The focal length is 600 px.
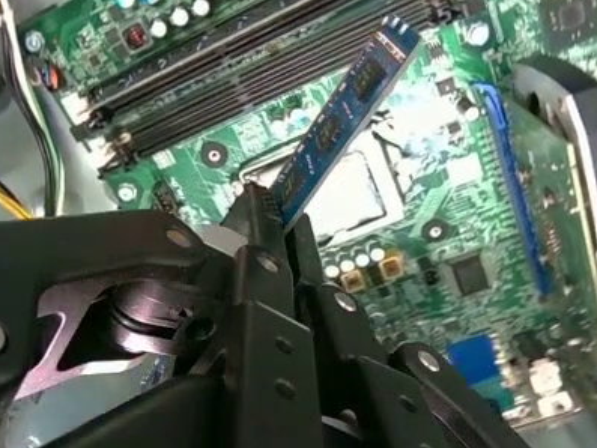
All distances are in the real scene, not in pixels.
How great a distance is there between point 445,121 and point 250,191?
12.5 cm

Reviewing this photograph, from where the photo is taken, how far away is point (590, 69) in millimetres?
251

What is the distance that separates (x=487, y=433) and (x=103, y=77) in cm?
20.0

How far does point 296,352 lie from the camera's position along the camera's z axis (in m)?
0.094

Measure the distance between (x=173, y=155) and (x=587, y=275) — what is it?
16.5 centimetres

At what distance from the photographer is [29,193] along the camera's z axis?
0.893 ft

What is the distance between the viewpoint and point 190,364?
112 mm

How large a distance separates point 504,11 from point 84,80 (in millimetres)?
165

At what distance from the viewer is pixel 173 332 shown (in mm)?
114

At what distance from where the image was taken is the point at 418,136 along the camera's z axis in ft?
0.855

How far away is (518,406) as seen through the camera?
291mm

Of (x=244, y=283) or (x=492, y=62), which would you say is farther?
(x=492, y=62)

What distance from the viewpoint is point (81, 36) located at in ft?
0.762

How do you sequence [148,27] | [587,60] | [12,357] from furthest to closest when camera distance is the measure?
[587,60]
[148,27]
[12,357]

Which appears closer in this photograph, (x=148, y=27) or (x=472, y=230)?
(x=148, y=27)

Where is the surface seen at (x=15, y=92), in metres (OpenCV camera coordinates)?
(-0.116, -0.054, 0.236)

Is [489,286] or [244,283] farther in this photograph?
[489,286]

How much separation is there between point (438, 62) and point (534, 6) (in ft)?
0.125

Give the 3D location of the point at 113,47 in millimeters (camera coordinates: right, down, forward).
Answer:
(-74, -70, 235)

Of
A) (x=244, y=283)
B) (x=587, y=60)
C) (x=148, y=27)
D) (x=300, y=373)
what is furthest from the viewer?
(x=587, y=60)

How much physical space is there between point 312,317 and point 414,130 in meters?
0.154

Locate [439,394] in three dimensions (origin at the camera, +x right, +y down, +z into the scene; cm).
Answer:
(2.6, 3.2, 11.5)

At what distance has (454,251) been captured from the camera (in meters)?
0.288
